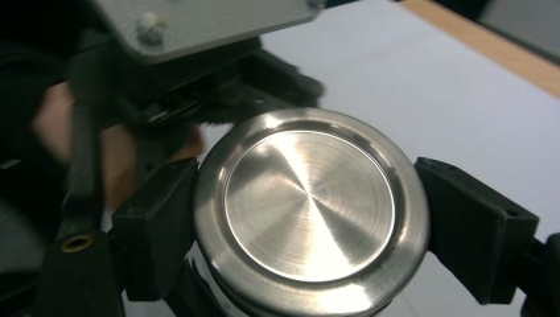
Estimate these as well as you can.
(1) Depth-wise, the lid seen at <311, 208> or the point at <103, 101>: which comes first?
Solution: the lid seen at <311, 208>
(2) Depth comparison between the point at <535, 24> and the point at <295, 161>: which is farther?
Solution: the point at <535, 24>
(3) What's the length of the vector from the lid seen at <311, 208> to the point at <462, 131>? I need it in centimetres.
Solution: 29.4 cm
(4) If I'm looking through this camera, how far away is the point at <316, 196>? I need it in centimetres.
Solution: 8.3 cm
